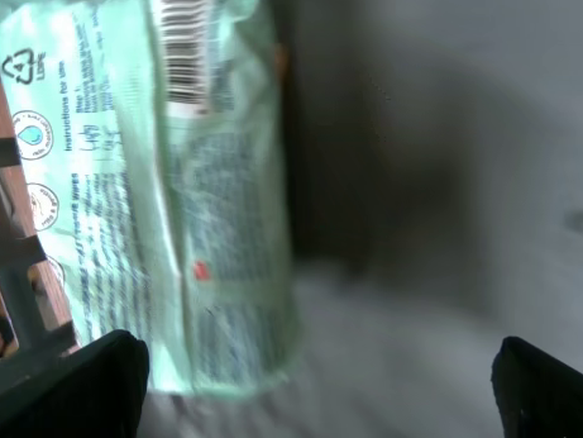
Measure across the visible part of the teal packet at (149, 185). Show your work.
Real span ≈ 6.9 cm
Edge pixels: (30, 196), (281, 175)
Apparent span = √((281 − 30)² + (196 − 175)²) = 252 px
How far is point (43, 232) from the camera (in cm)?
11.2
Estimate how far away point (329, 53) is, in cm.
13.0
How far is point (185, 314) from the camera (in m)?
0.108
